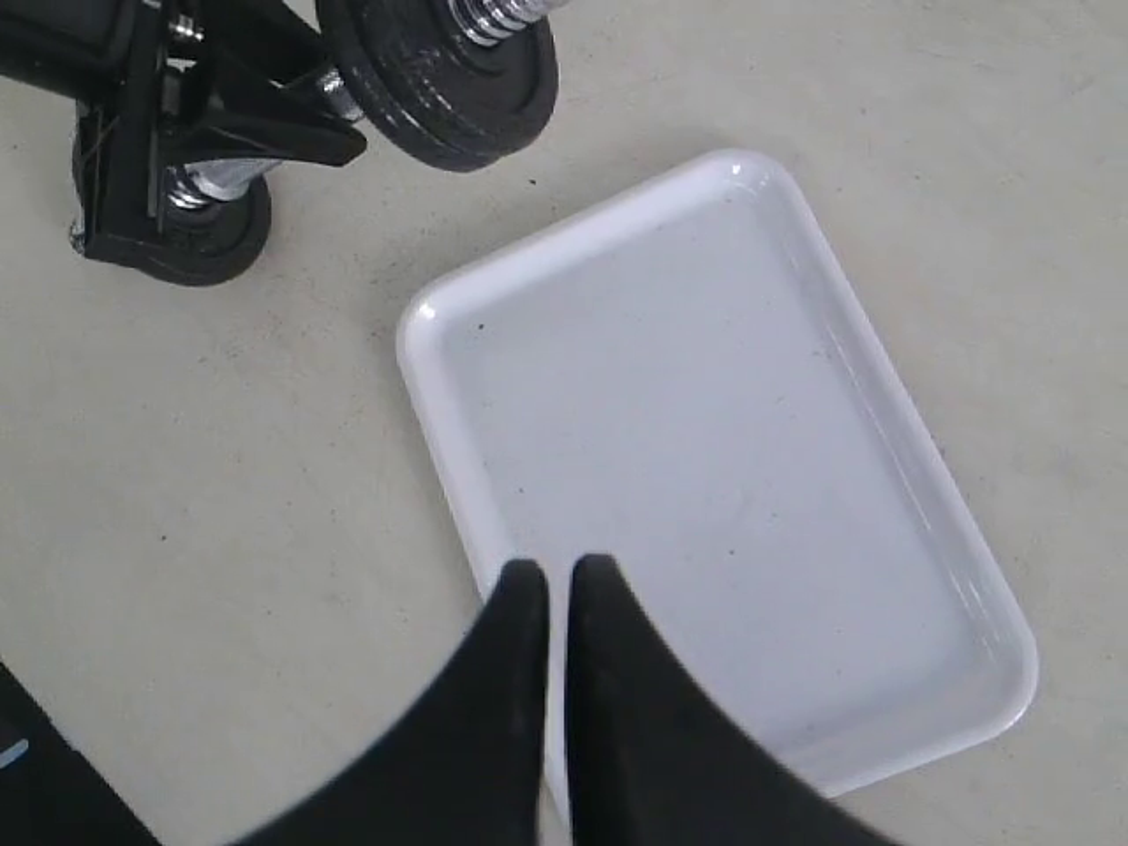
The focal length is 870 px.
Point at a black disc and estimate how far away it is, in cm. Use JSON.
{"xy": [460, 104], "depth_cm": 26.5}
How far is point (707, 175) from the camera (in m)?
0.40
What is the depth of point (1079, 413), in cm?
35.3
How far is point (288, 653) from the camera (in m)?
0.40
